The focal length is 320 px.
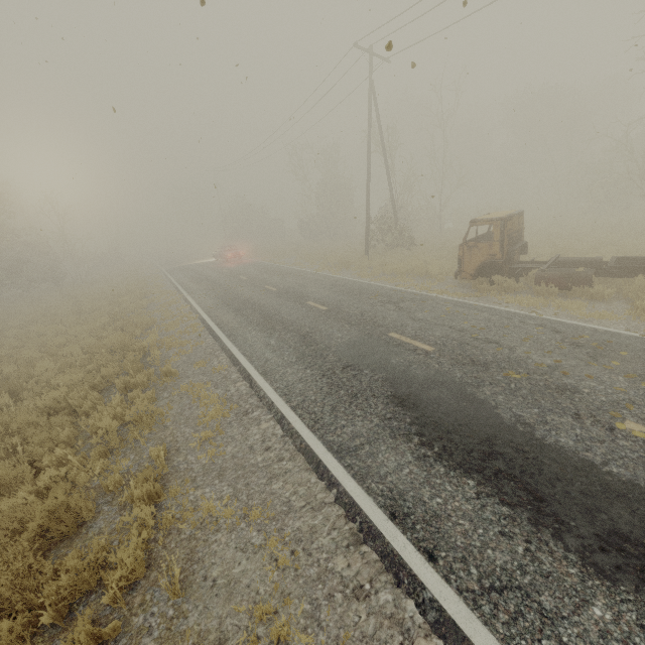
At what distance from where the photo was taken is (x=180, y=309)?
15.8 m

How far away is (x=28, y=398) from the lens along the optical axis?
8547 millimetres

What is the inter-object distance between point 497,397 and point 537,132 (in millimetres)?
33999

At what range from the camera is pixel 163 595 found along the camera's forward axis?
11.7 ft

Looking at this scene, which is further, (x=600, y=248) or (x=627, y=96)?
(x=627, y=96)

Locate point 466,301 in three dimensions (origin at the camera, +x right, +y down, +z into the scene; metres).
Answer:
(4.74, -0.68, 10.64)

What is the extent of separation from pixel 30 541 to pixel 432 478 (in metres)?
5.41

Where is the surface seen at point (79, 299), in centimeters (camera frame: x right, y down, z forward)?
(-1621, -151, 2148)

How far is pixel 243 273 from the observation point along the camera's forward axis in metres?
22.3

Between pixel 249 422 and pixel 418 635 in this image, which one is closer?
pixel 418 635

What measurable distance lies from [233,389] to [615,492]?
22.2 feet

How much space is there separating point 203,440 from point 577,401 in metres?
6.40

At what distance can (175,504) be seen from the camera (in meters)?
4.71

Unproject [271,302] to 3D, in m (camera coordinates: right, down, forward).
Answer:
(-2.17, -0.84, 13.73)

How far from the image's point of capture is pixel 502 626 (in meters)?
2.76

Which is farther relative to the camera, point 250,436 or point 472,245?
point 472,245

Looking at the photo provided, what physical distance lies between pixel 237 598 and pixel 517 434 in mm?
4121

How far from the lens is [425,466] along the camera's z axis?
4426mm

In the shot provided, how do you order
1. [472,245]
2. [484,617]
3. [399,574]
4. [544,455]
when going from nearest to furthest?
[484,617]
[399,574]
[544,455]
[472,245]

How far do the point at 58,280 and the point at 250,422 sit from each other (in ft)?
114

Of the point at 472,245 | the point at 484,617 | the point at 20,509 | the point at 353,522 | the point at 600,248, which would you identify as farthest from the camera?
the point at 600,248

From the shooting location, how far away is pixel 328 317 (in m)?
10.8

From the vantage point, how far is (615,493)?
142 inches
